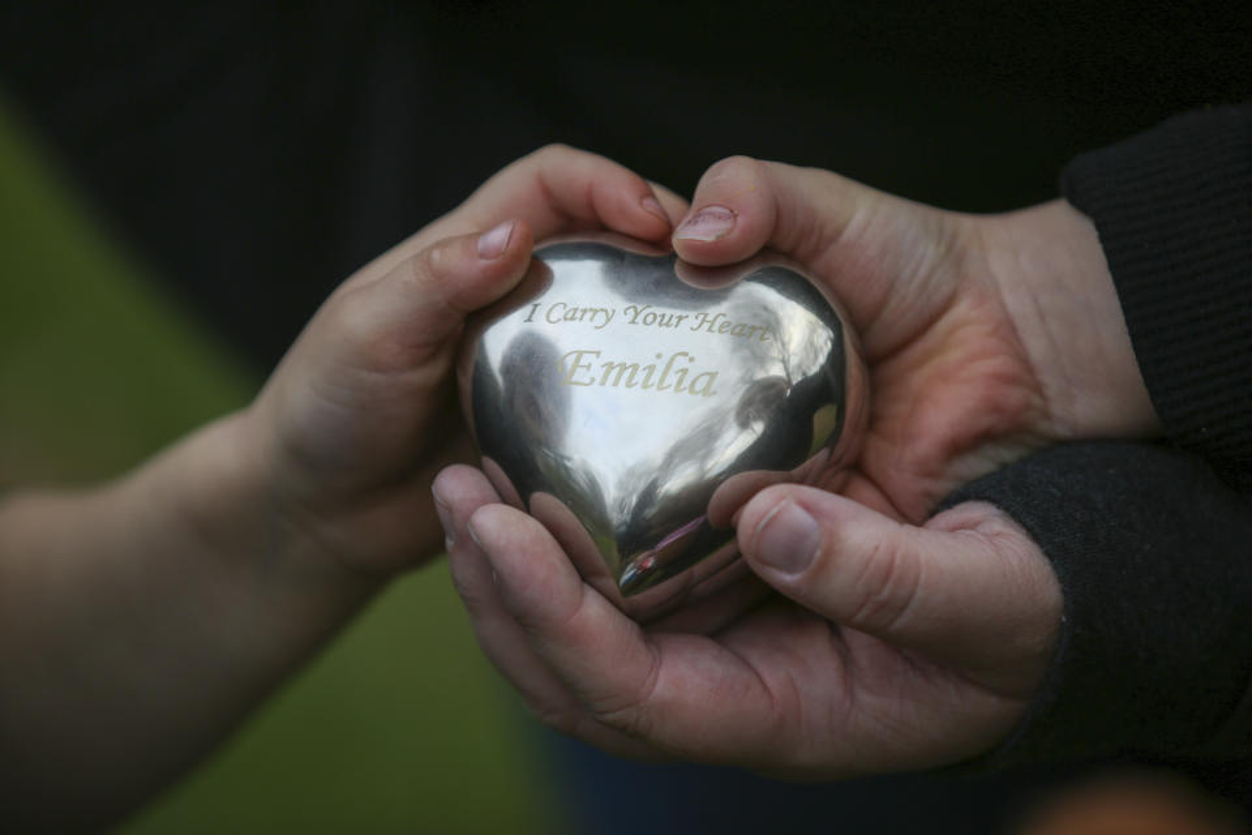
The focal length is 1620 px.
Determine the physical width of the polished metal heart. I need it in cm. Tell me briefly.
7.2 centimetres, roughly.
